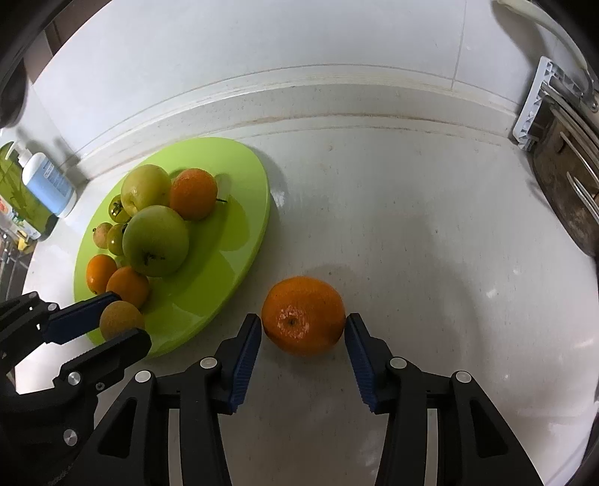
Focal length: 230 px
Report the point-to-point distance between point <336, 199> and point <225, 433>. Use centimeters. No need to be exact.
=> It comes to 18 centimeters.
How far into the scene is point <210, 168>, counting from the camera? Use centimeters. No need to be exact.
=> Its depth is about 19 centimeters.
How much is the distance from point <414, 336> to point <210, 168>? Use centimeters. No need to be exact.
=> That's roughly 21 centimeters.
